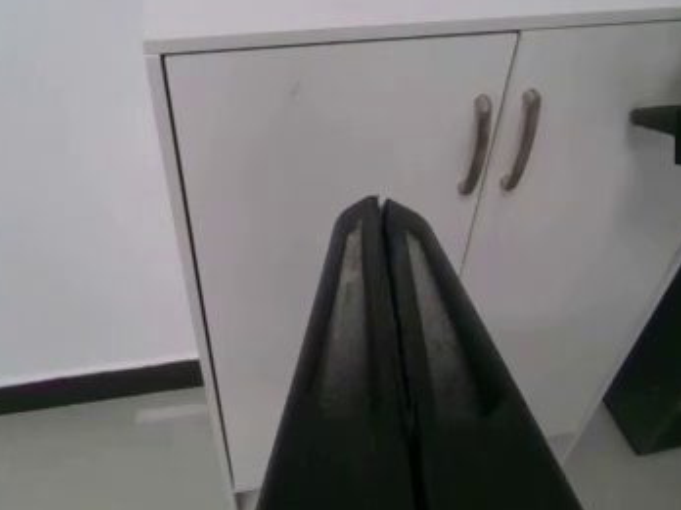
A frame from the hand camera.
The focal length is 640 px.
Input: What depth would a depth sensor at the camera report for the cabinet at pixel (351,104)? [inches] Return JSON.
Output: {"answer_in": 20.3}
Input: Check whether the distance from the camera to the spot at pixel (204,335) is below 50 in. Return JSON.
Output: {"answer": true}
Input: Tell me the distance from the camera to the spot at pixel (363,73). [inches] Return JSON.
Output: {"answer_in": 19.6}
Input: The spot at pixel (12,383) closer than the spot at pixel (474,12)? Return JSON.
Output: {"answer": false}
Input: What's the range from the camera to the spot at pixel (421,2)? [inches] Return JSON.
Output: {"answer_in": 19.8}
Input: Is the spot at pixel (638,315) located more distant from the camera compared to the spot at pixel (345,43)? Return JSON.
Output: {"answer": true}
